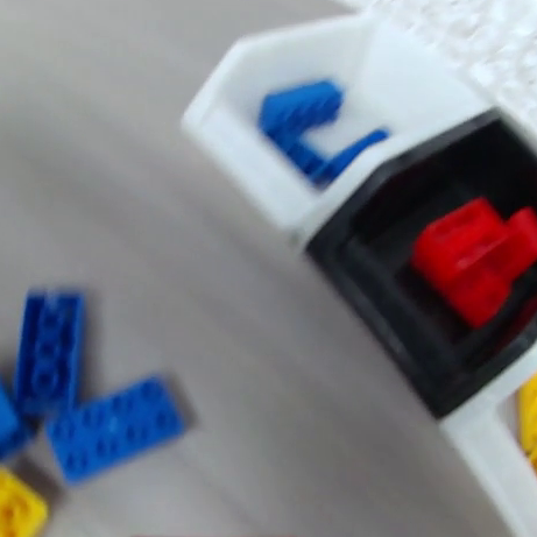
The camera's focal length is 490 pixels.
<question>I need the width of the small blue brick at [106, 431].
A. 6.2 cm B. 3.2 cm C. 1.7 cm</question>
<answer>B</answer>
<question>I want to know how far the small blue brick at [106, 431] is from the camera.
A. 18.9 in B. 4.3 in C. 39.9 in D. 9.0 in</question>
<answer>D</answer>
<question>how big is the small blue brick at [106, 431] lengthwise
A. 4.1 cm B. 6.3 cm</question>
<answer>B</answer>
